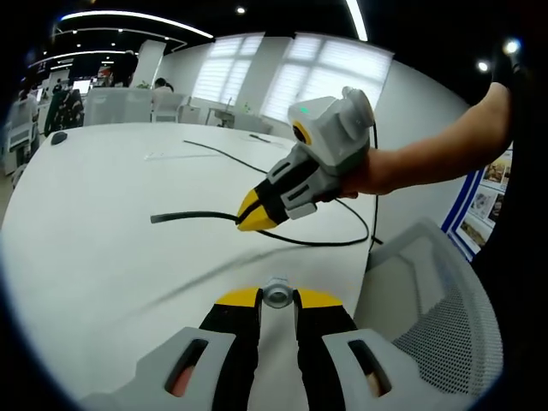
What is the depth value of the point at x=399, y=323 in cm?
Around 17 centimetres
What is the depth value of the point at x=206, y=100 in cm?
Around 354 centimetres
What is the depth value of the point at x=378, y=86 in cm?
Around 184 centimetres
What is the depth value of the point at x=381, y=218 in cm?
Around 223 centimetres
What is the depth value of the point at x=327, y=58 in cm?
Around 207 centimetres
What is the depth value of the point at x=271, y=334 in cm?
Around 16 centimetres
